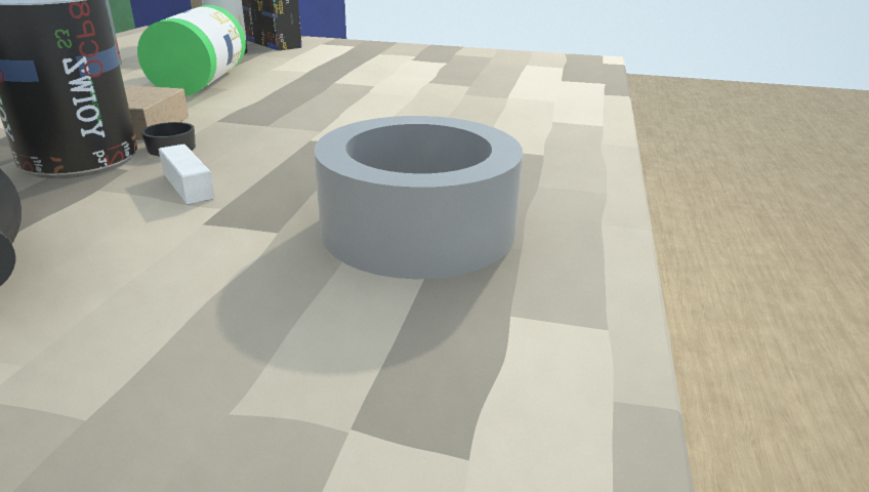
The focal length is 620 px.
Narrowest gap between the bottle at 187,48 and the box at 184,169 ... 18.3 centimeters
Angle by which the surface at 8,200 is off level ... 83°
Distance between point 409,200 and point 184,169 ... 16.3 centimeters
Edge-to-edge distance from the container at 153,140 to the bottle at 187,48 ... 12.1 centimeters
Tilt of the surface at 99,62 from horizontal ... 90°
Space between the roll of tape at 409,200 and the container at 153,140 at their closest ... 14.7 centimeters
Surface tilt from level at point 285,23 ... 90°
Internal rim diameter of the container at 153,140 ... 3.2 centimeters
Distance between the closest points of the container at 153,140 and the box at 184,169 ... 3.1 centimeters
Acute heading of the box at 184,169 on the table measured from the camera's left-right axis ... 56°
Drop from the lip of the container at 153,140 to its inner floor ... 1.1 centimeters
